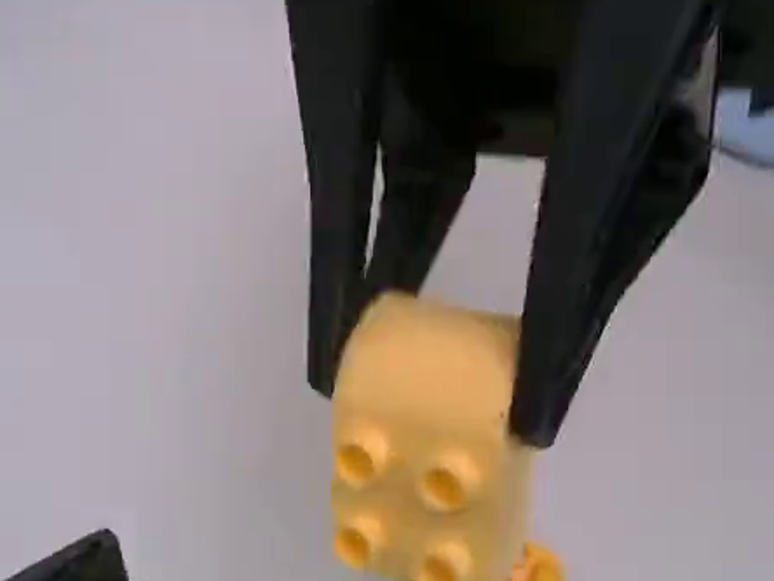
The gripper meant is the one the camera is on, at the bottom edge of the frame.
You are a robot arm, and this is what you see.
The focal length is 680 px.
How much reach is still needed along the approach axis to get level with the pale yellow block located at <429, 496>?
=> 1.5 cm
